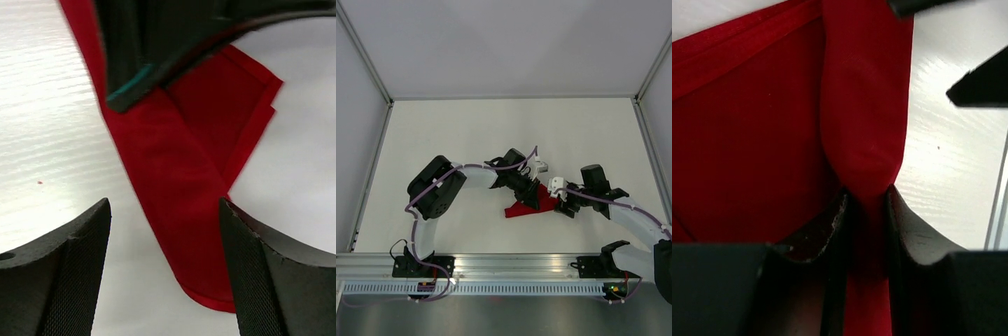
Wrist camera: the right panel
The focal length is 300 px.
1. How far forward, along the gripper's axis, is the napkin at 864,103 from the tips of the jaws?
2.2cm.
